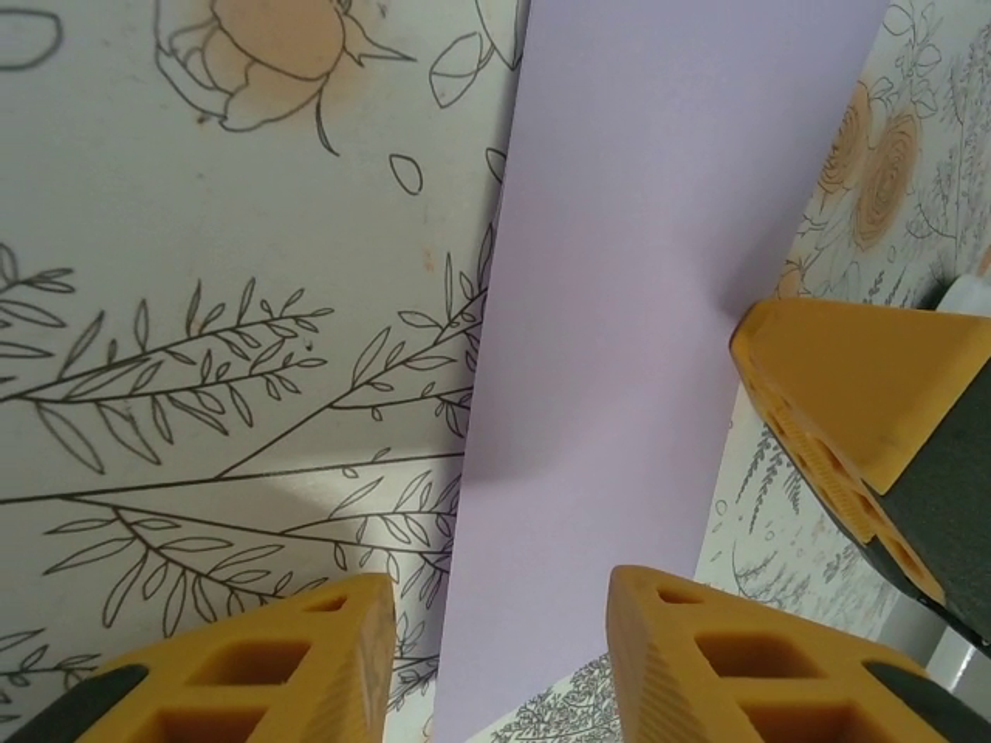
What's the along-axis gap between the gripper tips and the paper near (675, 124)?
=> Roughly 4.6 centimetres ahead of the tips.
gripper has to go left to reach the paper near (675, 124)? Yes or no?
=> no
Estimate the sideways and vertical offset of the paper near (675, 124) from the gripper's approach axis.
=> Shift 3.1 centimetres to the right and 6.5 centimetres up.
